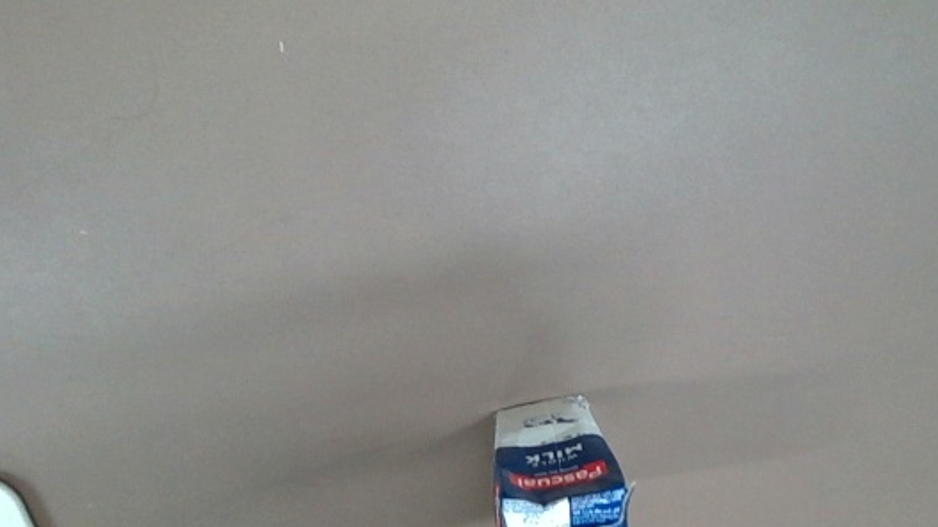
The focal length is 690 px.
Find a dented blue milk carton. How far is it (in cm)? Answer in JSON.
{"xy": [561, 485], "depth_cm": 38.0}
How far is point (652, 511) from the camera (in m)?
0.577
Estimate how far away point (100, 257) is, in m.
0.513
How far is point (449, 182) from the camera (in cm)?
50.7
